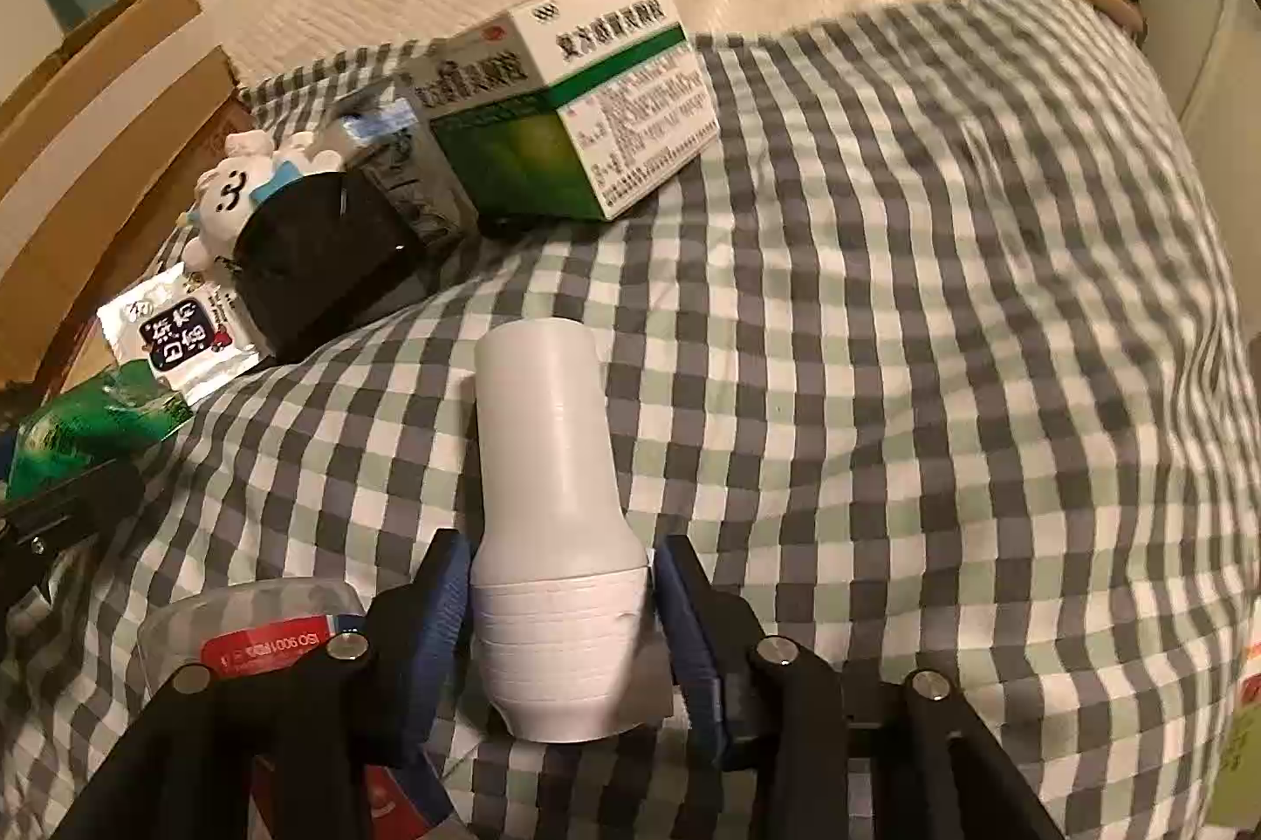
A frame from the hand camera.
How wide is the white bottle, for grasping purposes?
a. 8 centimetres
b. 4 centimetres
b
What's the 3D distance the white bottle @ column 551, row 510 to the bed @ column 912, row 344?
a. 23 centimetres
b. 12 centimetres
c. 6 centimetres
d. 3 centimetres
b
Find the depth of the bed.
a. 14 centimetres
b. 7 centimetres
a
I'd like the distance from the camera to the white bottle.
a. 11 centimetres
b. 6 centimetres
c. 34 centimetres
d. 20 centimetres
a
